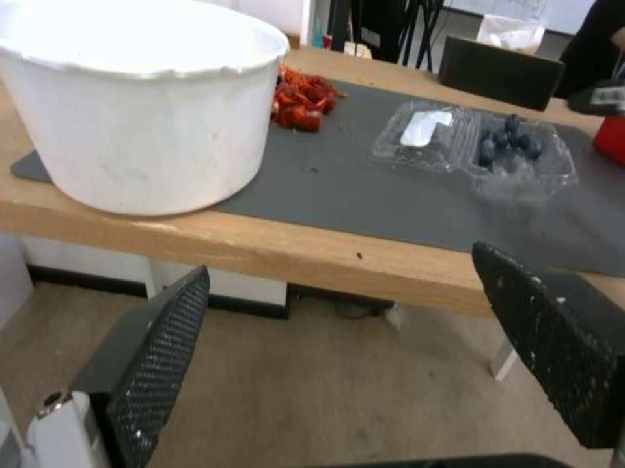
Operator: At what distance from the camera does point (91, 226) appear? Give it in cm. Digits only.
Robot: 24
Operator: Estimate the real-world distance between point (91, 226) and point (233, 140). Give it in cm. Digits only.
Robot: 12
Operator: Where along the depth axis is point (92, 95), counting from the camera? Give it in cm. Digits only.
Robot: 18
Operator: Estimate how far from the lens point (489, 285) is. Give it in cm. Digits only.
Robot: 11
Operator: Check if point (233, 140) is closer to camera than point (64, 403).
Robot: Nope
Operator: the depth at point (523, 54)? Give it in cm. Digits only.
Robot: 66
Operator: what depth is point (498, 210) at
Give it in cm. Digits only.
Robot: 33
